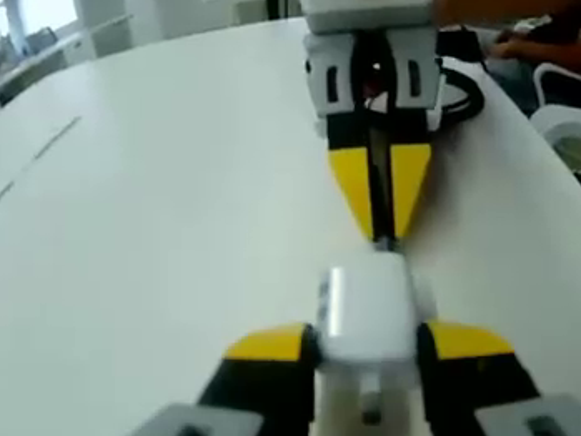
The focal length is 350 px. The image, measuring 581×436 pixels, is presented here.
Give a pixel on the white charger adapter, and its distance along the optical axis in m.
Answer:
(368, 318), 0.109 m

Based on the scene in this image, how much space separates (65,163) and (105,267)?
21.9cm

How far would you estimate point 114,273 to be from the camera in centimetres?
20.4

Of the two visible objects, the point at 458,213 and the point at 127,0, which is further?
the point at 127,0

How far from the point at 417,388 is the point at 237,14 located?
2.351 metres

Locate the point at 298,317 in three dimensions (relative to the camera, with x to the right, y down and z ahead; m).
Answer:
(0.003, 0.047, 0.161)

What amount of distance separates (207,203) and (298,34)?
48.2 cm

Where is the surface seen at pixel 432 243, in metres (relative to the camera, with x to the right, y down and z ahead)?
(0.074, 0.015, 0.174)

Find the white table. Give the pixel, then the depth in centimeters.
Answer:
[122, 263], 20.9 centimeters

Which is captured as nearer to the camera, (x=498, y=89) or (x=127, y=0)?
(x=498, y=89)

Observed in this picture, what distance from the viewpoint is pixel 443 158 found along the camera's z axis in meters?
0.227

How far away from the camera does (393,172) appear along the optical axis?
0.561 ft

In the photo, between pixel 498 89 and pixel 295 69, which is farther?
pixel 295 69

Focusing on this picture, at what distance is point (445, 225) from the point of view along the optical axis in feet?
0.595

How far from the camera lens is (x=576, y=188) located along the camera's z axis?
0.172 m

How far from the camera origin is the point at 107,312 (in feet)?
0.595

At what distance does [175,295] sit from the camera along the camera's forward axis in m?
0.184

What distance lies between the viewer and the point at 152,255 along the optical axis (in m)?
0.211

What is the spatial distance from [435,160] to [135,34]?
441.7 cm
